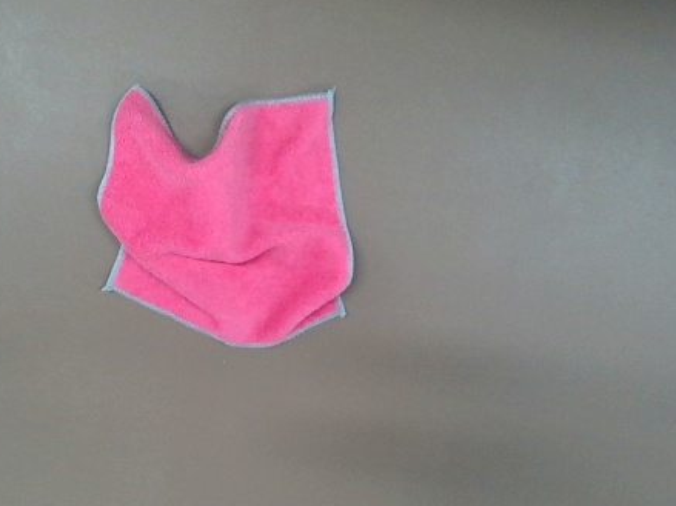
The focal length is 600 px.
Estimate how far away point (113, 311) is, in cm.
54.8
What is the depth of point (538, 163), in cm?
52.2
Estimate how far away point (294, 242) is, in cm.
52.7
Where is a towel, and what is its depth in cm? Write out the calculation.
Location: (233, 236)
Opposite edges: (102, 215), (343, 219)
Size in pixels = √((343 − 102)² + (219 − 215)²) = 241 px
Real size ≈ 21.3 cm
Depth = focal length × real size / size in pixels = 600 × 21.3 / 241 = 53.0 cm
